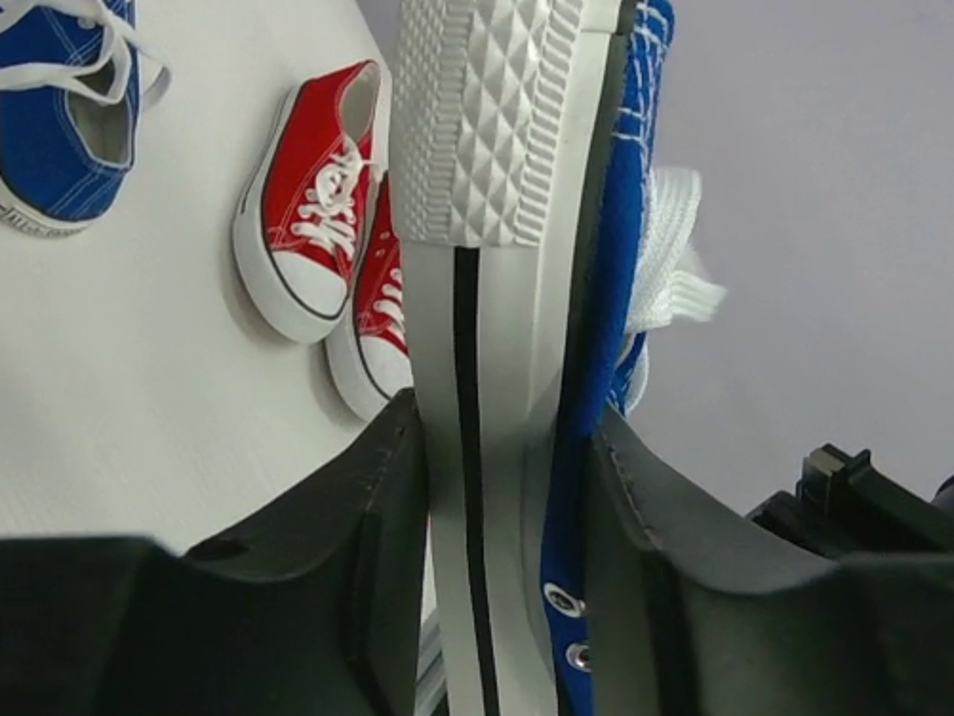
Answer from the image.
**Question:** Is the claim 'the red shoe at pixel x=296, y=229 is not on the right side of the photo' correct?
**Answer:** yes

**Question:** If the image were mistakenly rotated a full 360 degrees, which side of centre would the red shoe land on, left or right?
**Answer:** left

